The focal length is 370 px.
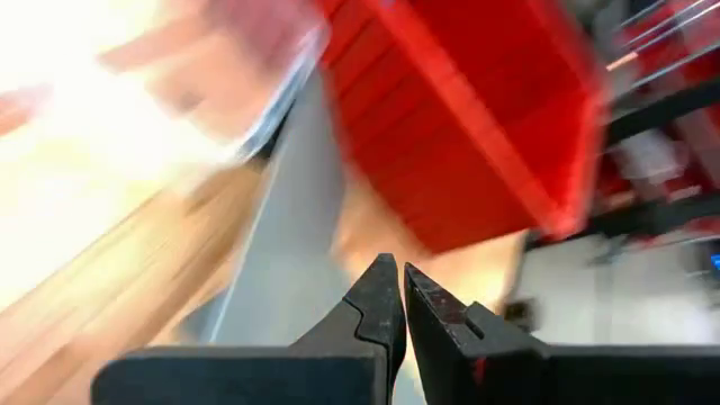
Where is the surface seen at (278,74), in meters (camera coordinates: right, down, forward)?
(-0.112, -0.173, 0.479)

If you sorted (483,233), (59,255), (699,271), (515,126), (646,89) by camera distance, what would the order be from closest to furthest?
1. (59,255)
2. (483,233)
3. (515,126)
4. (646,89)
5. (699,271)

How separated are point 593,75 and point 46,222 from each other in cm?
78.4

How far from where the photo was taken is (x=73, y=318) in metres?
0.286

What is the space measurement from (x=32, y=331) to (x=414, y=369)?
38.2 centimetres

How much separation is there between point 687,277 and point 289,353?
15.295 ft

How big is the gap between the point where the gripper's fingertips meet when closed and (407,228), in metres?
0.422

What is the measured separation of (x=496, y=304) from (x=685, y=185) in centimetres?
216.6

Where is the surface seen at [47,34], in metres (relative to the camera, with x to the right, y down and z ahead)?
(-0.296, -0.161, 0.339)

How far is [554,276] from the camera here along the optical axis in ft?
7.285

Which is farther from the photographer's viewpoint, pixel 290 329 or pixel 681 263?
pixel 681 263

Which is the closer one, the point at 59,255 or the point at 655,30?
the point at 59,255

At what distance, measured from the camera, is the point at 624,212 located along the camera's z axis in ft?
2.804

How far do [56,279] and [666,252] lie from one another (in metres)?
4.383

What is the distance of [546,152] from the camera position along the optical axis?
0.576m

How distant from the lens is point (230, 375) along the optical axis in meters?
0.037

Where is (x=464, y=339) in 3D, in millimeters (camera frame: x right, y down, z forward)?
(17, 22, 60)

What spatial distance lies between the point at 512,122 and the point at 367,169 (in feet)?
1.382

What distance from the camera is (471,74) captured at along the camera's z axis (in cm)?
73.8

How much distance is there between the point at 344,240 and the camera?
46.2cm

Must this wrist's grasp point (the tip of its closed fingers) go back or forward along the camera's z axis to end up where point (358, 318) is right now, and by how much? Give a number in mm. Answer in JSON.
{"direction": "back", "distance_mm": 38}

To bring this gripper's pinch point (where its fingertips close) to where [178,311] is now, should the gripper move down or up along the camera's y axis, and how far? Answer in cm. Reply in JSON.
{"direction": "down", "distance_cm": 7.7}

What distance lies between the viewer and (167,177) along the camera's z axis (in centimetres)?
36.2

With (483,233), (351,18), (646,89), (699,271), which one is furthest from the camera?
(699,271)

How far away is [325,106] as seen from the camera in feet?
1.509

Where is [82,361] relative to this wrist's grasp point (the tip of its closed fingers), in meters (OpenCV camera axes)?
(-0.229, 0.103, 0.172)

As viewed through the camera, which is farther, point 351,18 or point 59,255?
point 351,18
